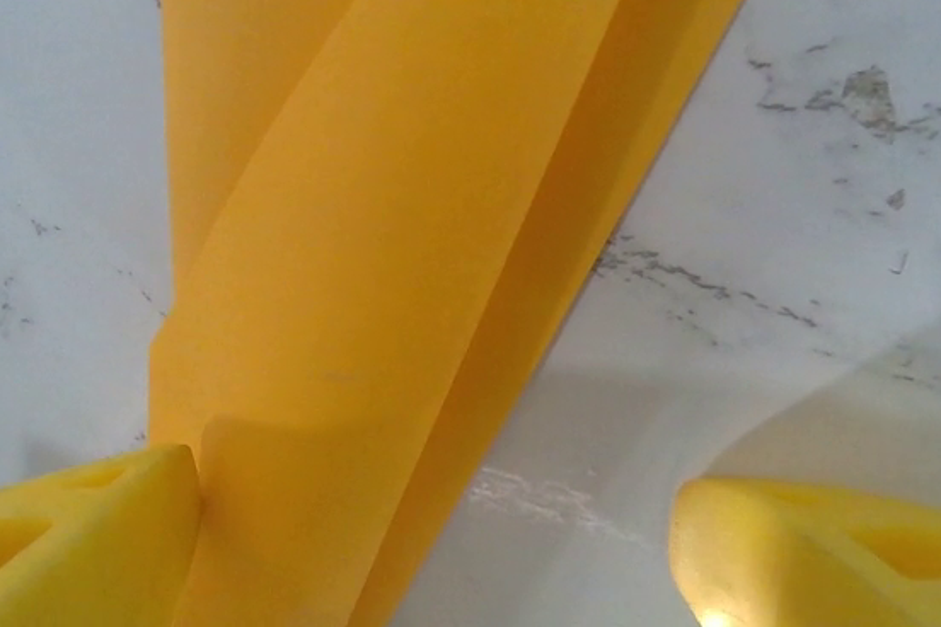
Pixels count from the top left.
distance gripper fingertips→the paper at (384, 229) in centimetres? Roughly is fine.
about 4cm

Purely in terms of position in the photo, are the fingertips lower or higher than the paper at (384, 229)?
lower

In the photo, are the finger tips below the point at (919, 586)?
no

